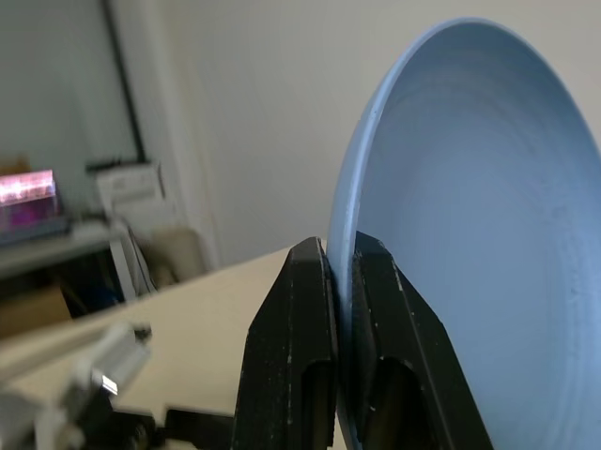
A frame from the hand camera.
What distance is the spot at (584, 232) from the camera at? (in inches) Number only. 7.0
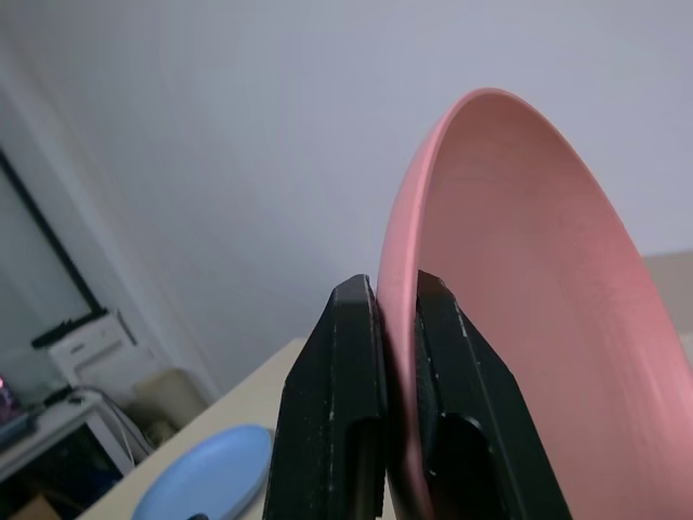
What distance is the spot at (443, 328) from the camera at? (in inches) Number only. 2.7
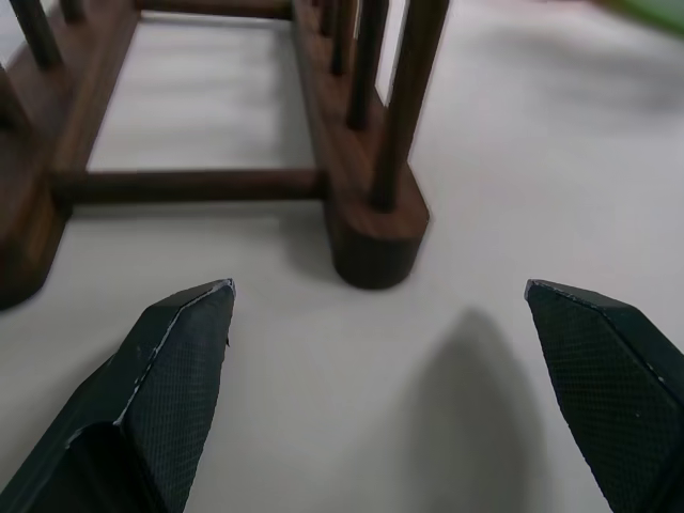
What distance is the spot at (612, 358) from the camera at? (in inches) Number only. 2.7
